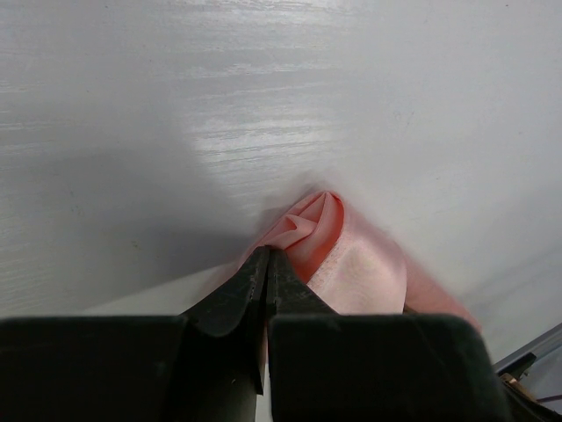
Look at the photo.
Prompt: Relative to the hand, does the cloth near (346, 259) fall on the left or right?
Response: Right.

